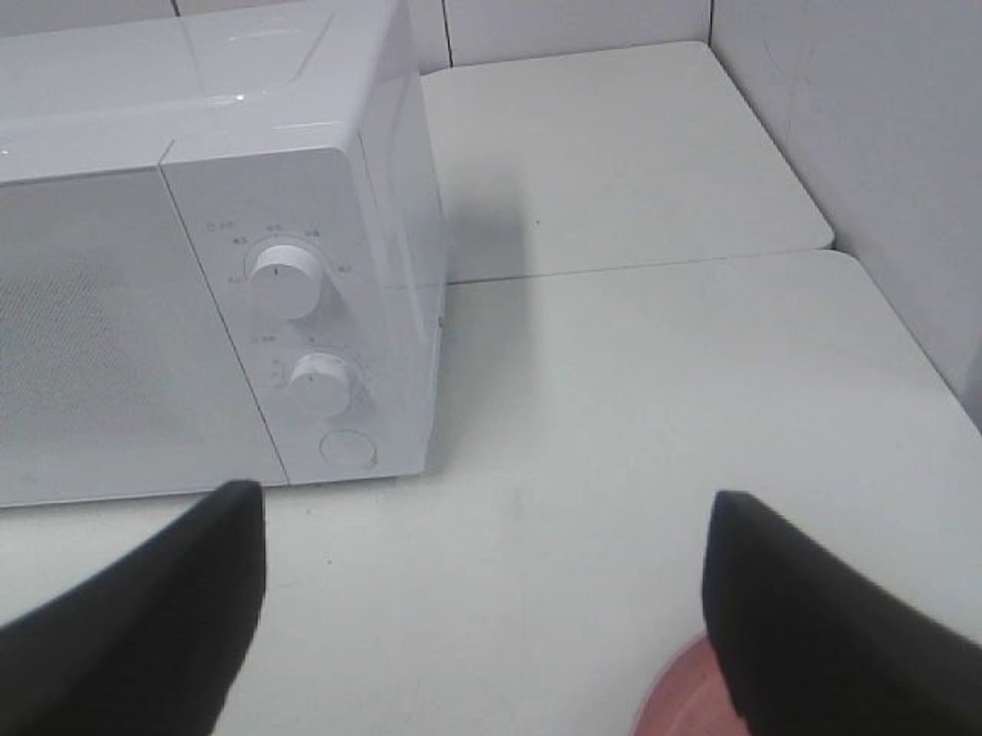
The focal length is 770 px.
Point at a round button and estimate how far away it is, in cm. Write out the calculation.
Position in the image: (287, 275)
Edge pixels: (270, 315), (303, 249)
Size in pixels = √((303 − 270)² + (315 − 249)²) = 74 px
Real size ≈ 4.0 cm
Distance = focal length × real size / size in pixels = 770 × 4.0 / 74 = 41.6 cm
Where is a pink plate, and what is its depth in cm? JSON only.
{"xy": [686, 704], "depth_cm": 38.9}
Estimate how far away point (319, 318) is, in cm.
42.1
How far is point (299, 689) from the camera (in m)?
0.422
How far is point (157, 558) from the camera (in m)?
0.088
